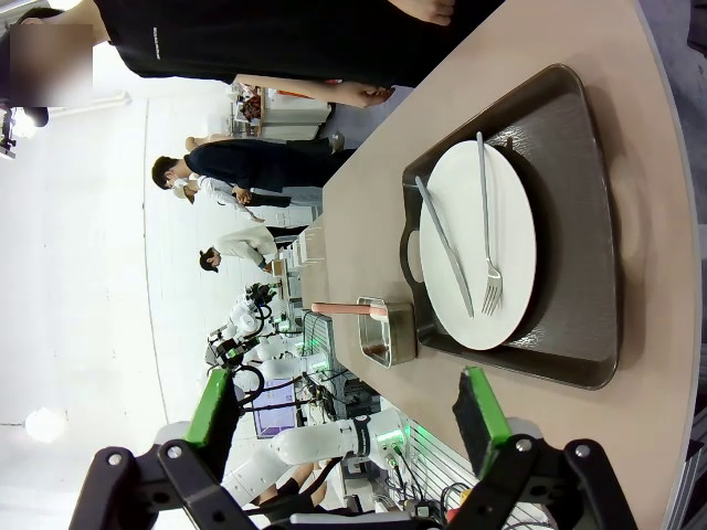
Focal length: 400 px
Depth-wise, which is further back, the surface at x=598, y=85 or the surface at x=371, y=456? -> the surface at x=371, y=456
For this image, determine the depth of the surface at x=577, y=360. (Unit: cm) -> 34.6 centimeters
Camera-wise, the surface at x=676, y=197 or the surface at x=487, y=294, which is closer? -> the surface at x=676, y=197
